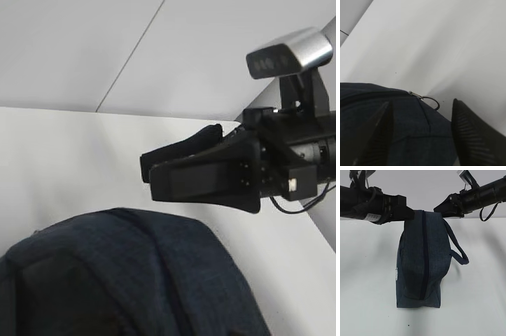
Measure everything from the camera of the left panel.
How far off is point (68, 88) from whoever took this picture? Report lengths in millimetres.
496 mm

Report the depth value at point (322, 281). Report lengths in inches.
24.9 in

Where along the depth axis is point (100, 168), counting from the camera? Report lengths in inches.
19.7 in

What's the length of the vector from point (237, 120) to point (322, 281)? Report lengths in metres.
0.407 m

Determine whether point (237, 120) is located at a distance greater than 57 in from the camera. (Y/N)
N

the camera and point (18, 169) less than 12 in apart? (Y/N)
N

